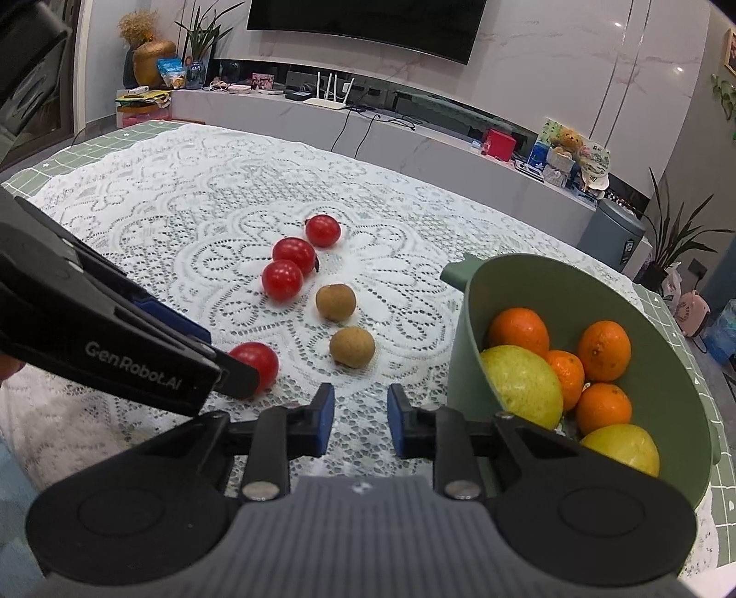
Input: Is a rightward move in the image the correct choice for getting from the small brown fruit located at (351, 345) to the yellow fruit located at (527, 387)? Format: JSON
Output: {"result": "yes"}
Input: If you covered the right half of this photo with your hand, would most of the yellow fruit located at (527, 387) still be visible? Format: JSON
Output: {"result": "no"}
